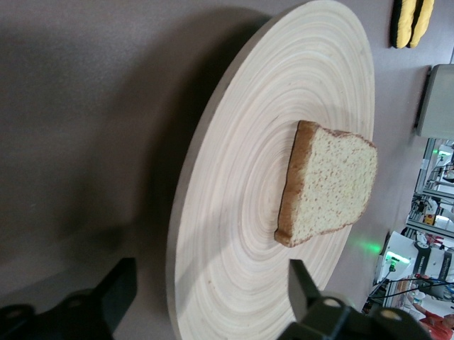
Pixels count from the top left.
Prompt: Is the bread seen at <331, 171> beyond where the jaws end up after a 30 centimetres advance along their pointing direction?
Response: Nope

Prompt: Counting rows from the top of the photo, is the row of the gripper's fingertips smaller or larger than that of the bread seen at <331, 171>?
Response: Larger

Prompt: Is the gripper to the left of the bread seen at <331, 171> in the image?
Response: Yep

